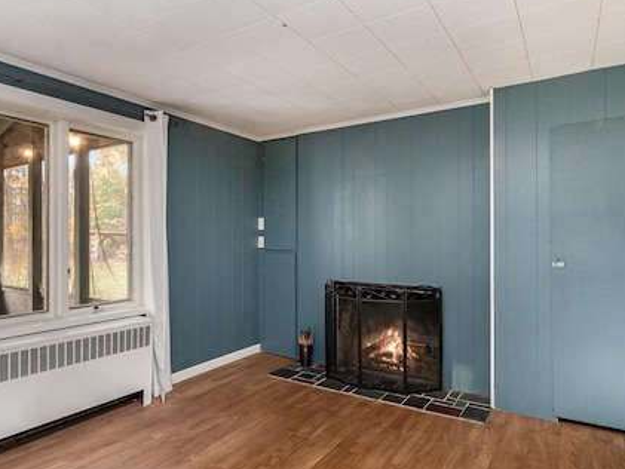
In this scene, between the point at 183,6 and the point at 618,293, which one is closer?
the point at 183,6

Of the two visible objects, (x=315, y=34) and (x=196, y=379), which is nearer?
(x=315, y=34)

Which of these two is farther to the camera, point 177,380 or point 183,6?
point 177,380

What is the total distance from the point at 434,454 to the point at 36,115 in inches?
139

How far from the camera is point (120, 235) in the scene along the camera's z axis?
3567 millimetres

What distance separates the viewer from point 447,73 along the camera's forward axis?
10.3 ft

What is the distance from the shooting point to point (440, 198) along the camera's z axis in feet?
13.1

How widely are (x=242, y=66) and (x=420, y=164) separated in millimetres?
1974

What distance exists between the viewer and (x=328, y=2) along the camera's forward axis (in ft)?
6.88

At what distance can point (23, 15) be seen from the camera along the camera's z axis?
2.09 meters

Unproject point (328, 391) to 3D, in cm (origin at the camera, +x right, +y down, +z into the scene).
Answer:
(13, 137, 381)

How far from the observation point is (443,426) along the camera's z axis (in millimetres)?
3185

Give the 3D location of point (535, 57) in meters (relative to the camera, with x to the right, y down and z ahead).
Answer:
(1.45, -1.17, 2.88)

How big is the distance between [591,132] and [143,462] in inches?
146

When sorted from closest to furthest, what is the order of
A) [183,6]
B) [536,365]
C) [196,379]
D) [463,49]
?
1. [183,6]
2. [463,49]
3. [536,365]
4. [196,379]

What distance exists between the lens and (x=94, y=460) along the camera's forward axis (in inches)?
99.4

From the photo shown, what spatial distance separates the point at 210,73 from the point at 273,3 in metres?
1.04

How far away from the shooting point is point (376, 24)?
2.34 m

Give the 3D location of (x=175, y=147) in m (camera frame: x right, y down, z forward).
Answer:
(-1.29, -0.82, 3.89)

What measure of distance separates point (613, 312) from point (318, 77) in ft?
8.64

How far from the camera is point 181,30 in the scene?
232 cm

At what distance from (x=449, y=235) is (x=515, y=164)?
84cm

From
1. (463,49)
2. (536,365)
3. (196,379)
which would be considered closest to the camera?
(463,49)
